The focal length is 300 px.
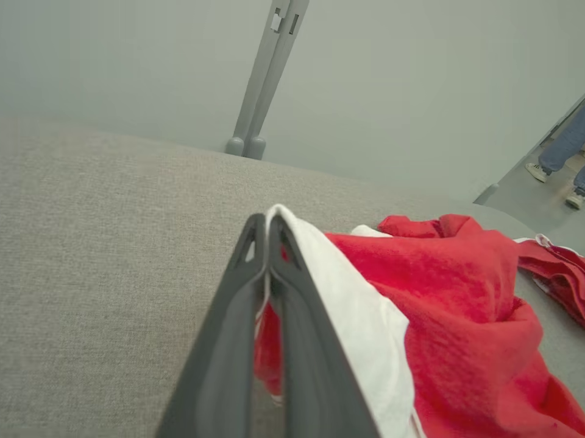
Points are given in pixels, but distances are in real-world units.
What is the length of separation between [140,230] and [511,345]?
0.803 ft

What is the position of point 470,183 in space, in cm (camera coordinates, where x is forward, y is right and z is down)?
(104.3, 58.1, -11.9)

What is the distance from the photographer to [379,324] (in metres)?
0.117

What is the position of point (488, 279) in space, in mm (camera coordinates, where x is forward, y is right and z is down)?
(204, 124, 38)

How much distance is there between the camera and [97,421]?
0.418 ft

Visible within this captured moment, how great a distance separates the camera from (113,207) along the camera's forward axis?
0.216 meters

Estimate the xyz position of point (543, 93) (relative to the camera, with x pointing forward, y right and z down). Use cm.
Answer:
(84.6, 67.2, -33.7)

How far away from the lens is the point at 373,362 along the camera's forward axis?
10.9cm

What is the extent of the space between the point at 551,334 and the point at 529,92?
758 millimetres

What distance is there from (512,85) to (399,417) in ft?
3.101

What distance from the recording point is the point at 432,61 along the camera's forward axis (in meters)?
0.671

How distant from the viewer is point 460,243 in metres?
0.215

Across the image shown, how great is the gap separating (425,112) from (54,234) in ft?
2.666

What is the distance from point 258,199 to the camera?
0.298 meters

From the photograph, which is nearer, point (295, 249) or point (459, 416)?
point (295, 249)

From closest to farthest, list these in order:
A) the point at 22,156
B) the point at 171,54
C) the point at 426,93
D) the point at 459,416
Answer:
the point at 459,416 → the point at 22,156 → the point at 171,54 → the point at 426,93

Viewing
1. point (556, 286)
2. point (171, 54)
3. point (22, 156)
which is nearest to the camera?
point (22, 156)

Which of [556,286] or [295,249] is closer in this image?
[295,249]

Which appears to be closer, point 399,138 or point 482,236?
point 482,236

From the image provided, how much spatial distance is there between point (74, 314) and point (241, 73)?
513 millimetres

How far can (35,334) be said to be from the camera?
13.8 centimetres

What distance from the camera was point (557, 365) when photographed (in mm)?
300

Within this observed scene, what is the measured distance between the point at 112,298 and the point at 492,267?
243 millimetres
